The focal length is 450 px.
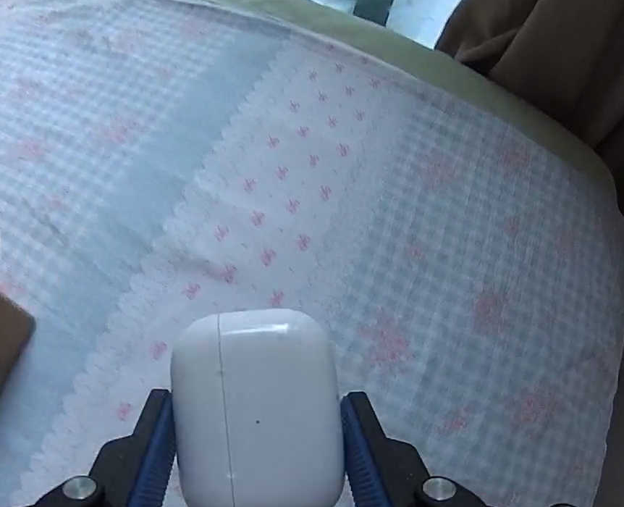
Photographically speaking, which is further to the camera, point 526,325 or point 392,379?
point 526,325

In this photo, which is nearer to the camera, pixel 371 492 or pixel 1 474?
pixel 371 492

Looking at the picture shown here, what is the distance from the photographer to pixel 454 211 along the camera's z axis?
0.46m

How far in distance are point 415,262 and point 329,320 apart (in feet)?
0.35

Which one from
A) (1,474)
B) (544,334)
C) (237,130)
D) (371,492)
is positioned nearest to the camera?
(371,492)

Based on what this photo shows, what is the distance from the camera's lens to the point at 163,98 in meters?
0.47

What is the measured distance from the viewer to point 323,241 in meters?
0.42

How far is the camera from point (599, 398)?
0.40 meters

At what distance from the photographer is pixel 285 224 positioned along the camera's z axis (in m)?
0.42

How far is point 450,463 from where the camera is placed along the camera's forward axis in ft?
1.13

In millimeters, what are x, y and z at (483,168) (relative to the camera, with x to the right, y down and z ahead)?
(202, -101, 489)

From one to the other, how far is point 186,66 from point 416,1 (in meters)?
0.51

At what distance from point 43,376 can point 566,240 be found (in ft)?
1.87

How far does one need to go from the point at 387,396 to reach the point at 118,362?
0.763ft

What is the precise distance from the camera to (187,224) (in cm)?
40.6

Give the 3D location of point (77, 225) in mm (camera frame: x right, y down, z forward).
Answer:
(-225, -31, 388)

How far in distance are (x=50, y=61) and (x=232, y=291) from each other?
41.5cm

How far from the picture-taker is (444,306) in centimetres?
40.9

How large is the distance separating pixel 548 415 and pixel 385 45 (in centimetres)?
49.6

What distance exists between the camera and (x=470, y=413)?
36.6 cm

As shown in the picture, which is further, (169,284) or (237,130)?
(237,130)

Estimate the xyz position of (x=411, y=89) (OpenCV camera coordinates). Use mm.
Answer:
(128, -206, 524)

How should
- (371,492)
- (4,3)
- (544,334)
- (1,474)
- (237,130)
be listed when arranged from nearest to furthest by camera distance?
(371,492) → (1,474) → (544,334) → (237,130) → (4,3)
